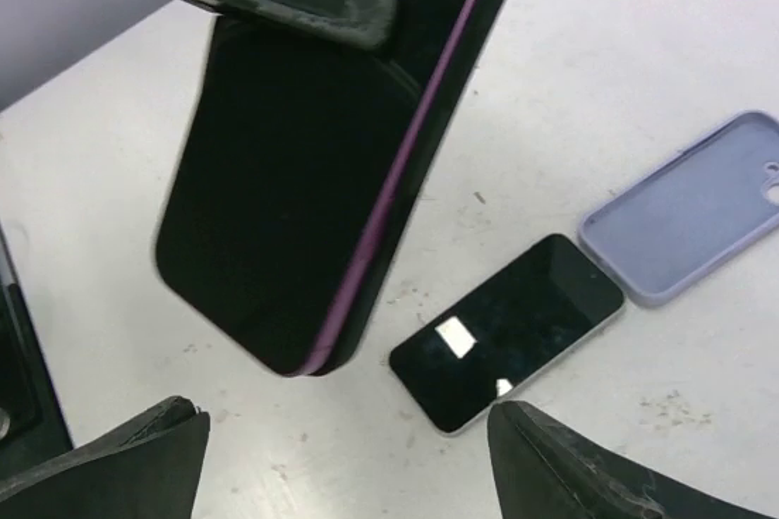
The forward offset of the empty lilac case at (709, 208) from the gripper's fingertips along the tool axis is 23.2 cm.
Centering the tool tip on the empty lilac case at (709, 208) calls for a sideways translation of 23.1 cm to the right.
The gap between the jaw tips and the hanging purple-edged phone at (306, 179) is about 5.7 cm.
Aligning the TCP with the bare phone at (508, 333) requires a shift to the right.
